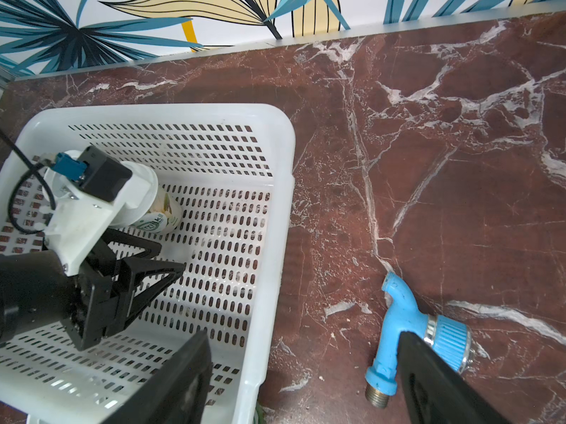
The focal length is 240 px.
The estimated depth of the basket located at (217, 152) from the camera is 28 cm.
Relative to my fingers, the blue tap fitting located at (446, 334) is on my right.
Seen from the wrist camera, the basket is offset from the fingertips by 10 cm to the left.
In end-effector coordinates, the vertical delta from the gripper's pointing axis to the basket is 2 cm up.
